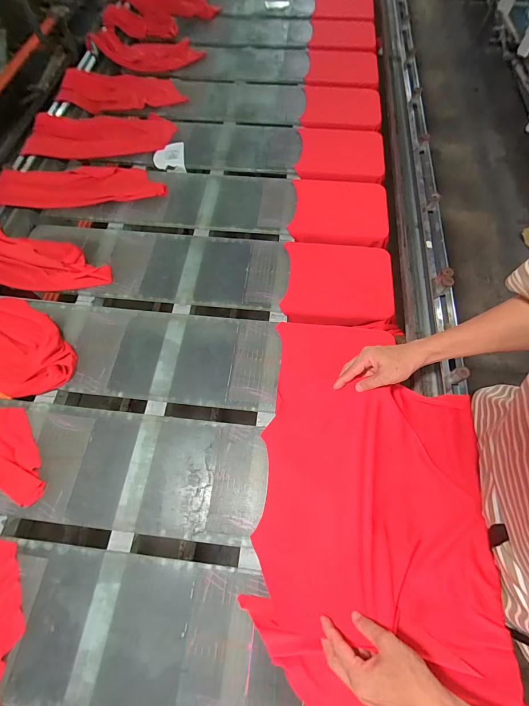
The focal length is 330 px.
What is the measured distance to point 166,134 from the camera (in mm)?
967

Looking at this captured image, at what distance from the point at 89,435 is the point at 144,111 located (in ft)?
3.248

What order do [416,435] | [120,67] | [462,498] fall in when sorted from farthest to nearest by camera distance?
[120,67] > [416,435] > [462,498]

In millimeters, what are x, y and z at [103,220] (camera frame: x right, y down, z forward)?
(-425, -348, 859)

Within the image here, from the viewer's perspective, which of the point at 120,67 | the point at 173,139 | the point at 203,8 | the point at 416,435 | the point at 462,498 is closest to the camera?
the point at 462,498

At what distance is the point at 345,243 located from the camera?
0.807 m

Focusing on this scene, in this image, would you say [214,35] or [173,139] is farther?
[214,35]

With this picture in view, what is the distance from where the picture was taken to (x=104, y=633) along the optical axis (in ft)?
1.621

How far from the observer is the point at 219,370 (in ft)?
2.169

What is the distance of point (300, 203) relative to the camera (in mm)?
853

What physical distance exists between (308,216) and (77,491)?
31.19 inches

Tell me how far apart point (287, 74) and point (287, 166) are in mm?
450

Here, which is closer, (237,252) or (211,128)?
(237,252)

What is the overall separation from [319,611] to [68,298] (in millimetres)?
828

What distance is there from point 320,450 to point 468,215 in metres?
1.895

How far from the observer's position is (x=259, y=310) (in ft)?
2.410

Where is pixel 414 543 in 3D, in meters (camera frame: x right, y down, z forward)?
(0.244, 0.310, 0.530)

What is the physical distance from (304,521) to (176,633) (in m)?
0.252

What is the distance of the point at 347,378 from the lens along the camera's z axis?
596mm

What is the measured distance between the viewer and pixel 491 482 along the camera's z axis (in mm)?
471

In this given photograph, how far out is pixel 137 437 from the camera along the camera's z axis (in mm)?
618

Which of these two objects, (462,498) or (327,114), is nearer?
(462,498)

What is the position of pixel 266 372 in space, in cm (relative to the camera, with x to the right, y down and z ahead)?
(0.4, 4.0, 66.0)
